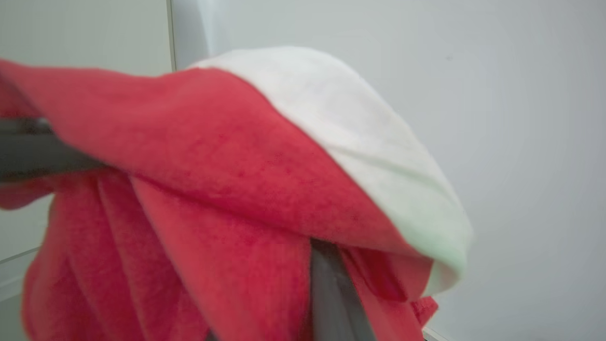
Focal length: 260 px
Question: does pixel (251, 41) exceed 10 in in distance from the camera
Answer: yes

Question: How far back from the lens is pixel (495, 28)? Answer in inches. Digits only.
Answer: 14.2

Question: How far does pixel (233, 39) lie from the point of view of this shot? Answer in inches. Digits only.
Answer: 29.5

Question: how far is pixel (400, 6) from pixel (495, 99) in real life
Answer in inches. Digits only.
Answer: 8.6

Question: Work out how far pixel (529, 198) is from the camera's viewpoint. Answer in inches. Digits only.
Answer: 15.0

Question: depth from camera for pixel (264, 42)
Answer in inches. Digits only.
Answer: 26.4

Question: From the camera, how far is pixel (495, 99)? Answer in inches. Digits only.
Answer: 15.0

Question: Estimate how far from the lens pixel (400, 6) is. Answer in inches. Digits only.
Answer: 17.2

